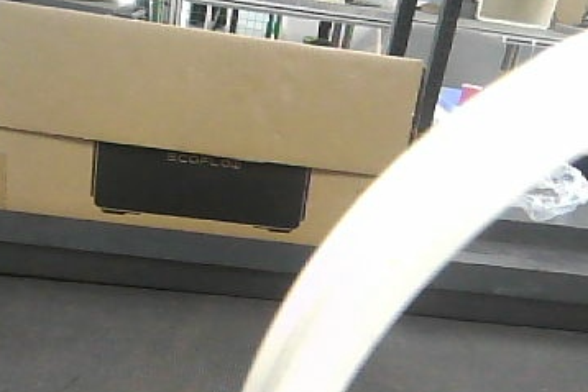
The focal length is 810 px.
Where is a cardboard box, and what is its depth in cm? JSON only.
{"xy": [191, 128], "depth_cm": 87.2}
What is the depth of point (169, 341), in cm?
83.2
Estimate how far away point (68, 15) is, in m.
0.822
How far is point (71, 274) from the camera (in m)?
0.915
